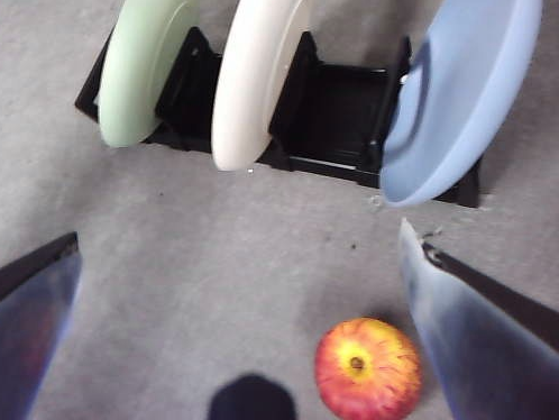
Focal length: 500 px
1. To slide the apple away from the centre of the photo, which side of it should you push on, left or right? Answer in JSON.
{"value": "left"}
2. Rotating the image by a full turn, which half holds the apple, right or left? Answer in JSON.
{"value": "right"}
